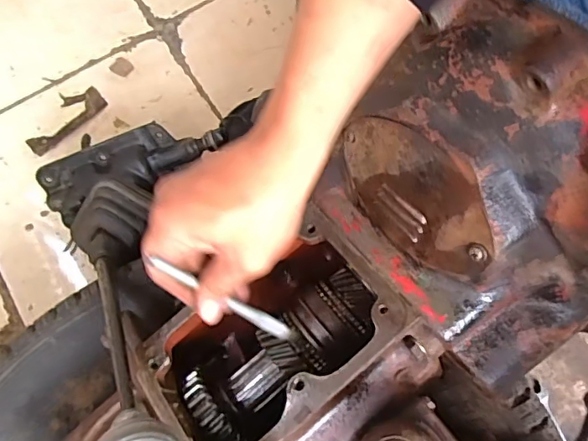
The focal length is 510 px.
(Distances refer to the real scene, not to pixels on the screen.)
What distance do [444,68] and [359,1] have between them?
0.10 meters

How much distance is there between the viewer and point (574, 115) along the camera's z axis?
0.31 m

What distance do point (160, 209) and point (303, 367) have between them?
0.20 m

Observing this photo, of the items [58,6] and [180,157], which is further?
[58,6]

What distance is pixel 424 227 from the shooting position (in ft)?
1.27

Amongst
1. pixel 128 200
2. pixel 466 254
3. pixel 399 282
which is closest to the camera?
pixel 466 254

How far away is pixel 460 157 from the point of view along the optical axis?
0.34 metres

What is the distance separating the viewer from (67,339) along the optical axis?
52.6 cm

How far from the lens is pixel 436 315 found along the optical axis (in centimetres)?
38.8

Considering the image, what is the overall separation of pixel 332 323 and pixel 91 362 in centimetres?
25.9

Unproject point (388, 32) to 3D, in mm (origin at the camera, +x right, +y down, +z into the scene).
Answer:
(57, -113, 306)

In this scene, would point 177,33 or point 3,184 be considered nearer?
point 3,184

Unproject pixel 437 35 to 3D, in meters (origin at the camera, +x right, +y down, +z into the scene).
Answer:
(0.104, -0.134, 0.365)

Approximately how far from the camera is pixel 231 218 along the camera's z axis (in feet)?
1.05

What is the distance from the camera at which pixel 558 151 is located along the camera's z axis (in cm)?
31.6

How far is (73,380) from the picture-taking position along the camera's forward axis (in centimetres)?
52.7

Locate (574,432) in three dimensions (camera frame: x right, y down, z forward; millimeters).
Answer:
(355, 269, 627)

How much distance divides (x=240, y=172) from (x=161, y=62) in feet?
2.14

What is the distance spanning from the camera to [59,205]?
28.57 inches

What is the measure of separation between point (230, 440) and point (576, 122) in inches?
13.73

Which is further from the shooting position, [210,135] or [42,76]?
[42,76]

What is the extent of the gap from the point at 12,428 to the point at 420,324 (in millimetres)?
396

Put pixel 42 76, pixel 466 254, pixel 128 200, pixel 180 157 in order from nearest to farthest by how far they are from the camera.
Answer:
pixel 466 254 → pixel 128 200 → pixel 180 157 → pixel 42 76
